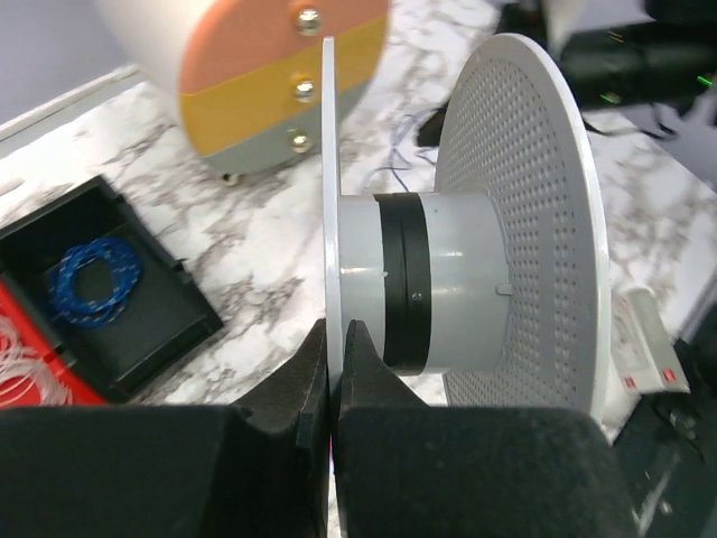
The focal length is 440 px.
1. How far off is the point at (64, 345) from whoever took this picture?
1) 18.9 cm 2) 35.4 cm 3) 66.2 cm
2
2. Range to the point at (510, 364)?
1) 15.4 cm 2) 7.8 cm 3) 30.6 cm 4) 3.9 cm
1
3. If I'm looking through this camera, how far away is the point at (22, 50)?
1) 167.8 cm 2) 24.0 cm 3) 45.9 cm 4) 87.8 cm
3
